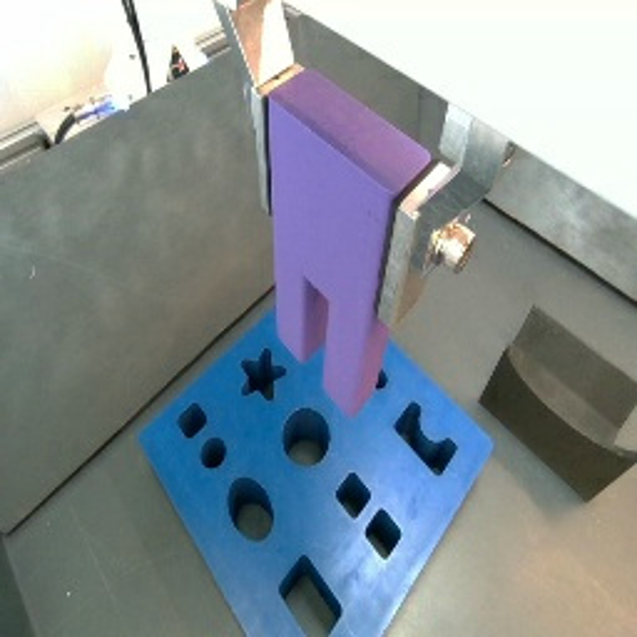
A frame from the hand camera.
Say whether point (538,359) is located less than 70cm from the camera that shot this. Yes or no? Yes.
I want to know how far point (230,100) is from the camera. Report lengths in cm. Its depth is about 44.6cm.
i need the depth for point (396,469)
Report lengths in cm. Estimated at 33.4cm.
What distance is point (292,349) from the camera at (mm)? Around 202mm.
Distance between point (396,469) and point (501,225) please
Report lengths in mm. I get 361mm.
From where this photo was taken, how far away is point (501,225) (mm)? About 559mm.
